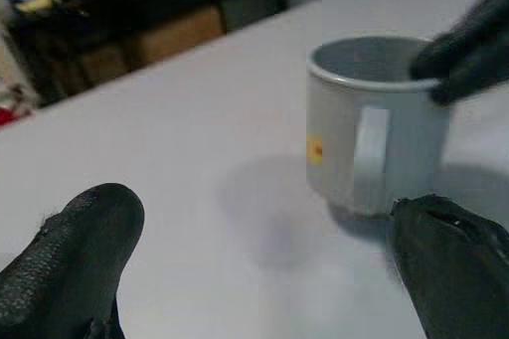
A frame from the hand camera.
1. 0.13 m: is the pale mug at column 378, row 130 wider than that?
No.
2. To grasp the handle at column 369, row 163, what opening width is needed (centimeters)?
About 1.4 cm.
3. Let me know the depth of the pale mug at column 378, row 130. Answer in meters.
Approximately 0.191 m.
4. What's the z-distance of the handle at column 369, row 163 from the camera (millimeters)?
Depth: 190 mm.
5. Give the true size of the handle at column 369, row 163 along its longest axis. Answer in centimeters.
Somewhere around 5.5 cm.
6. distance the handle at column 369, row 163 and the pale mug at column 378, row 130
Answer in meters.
Straight line: 0.016 m.
